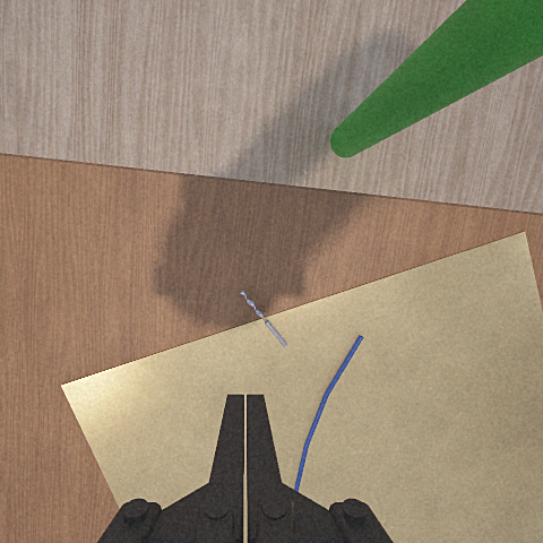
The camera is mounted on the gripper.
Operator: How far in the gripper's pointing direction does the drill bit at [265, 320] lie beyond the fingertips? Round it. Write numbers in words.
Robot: seventeen centimetres
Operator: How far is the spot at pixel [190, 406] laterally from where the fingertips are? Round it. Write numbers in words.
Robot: left five centimetres
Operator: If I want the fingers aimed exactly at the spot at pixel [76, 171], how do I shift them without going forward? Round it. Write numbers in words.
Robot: left thirteen centimetres; up ten centimetres
